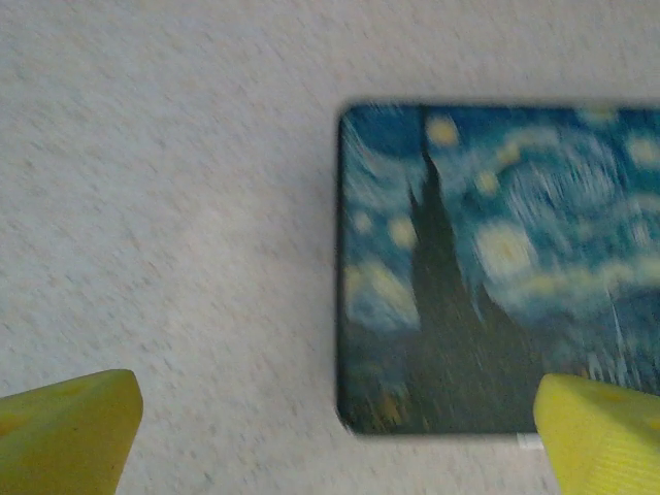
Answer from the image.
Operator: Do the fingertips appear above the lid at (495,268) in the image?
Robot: no
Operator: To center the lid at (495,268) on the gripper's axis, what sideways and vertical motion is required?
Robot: right: 81 mm; down: 30 mm
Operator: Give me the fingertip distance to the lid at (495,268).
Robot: 141 mm
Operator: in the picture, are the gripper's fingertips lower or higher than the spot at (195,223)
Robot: lower
